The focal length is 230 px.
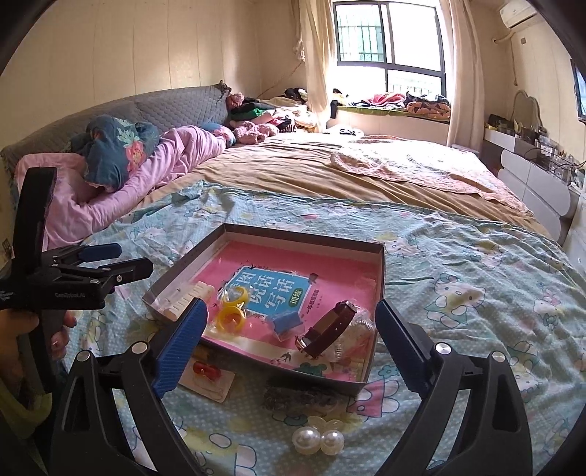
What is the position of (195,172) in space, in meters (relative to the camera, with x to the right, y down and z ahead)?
(-0.454, -0.325, 0.973)

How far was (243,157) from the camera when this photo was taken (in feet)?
3.697

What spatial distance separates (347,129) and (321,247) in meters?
2.413

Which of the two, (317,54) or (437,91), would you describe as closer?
(317,54)

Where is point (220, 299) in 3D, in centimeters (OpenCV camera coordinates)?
(-10.1, 8.4, 30.5)

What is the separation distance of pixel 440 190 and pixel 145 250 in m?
0.848

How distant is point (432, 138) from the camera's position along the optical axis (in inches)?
81.03

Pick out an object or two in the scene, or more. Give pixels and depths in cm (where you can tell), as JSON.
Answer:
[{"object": "pearl hair tie", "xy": [319, 438]}, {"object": "brown-strapped wristwatch", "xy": [330, 328], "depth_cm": 19.9}]

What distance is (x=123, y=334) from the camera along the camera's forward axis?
240mm

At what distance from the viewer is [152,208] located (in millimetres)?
625

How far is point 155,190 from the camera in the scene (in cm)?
84.2

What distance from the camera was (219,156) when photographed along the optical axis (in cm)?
122.4

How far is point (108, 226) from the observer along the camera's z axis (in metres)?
0.531

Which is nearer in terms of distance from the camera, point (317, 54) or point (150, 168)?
point (150, 168)

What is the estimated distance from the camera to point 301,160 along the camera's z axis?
96.9cm

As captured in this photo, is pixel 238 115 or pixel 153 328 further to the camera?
pixel 238 115

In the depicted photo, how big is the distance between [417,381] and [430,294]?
10.13 inches

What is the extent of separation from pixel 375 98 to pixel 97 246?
311.0 centimetres
